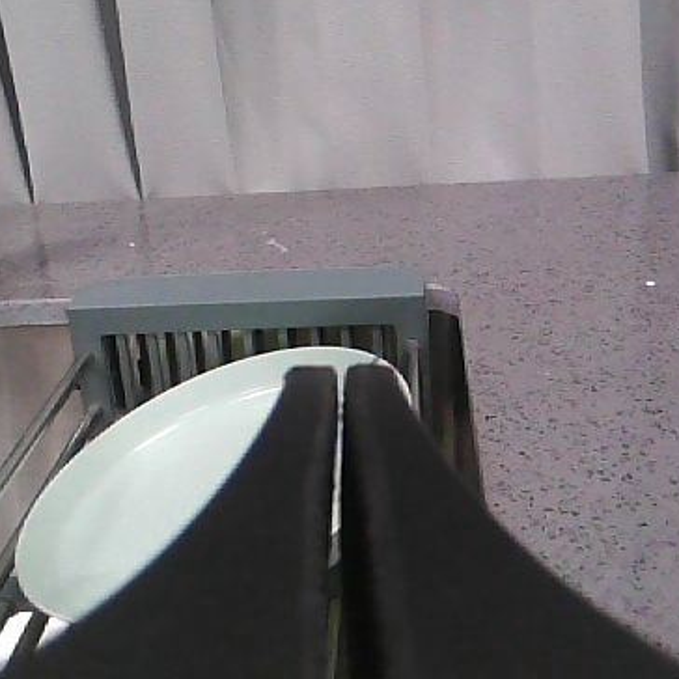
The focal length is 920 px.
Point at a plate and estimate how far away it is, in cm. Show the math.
Pixel: (112, 510)
Edge pixels: (21, 586), (305, 347)
Apparent size = √((305 − 21)² + (586 − 347)²) = 371 px
Actual size ≈ 17.0 cm
Depth = focal length × actual size / apparent size = 920 × 17.0 / 371 = 42.2 cm
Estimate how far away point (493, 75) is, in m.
0.629
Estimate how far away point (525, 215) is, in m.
0.608
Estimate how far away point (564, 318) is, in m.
0.469
